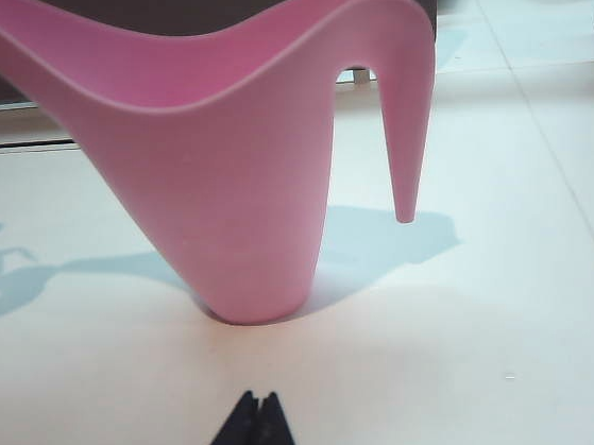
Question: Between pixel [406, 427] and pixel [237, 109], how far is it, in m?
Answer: about 0.200 metres

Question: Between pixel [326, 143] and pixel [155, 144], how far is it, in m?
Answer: about 0.097 metres

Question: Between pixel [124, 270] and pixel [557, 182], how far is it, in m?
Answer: about 0.401 metres

